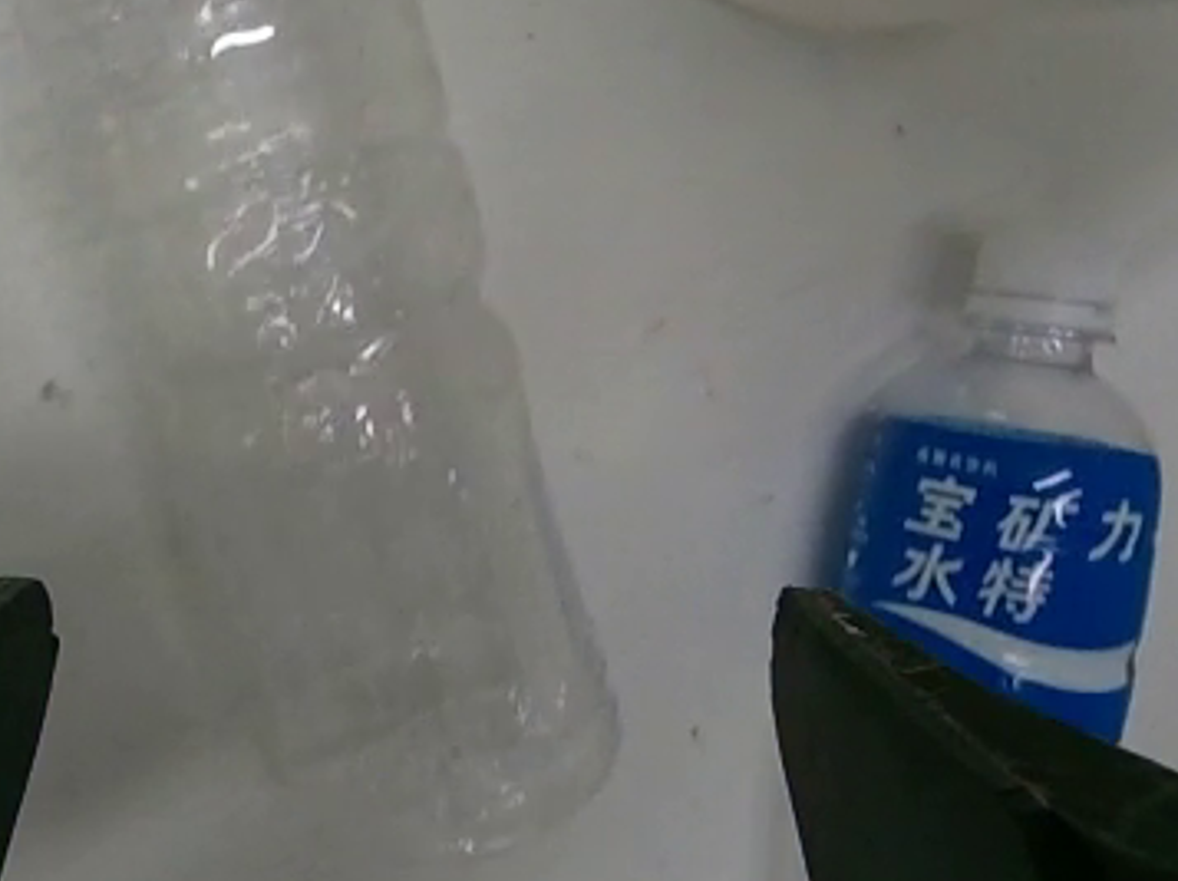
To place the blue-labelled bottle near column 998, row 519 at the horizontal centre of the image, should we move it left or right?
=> left
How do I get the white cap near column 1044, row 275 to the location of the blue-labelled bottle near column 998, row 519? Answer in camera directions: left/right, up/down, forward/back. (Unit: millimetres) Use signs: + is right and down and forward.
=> (-14, 52, -8)
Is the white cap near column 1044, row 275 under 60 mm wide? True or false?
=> true
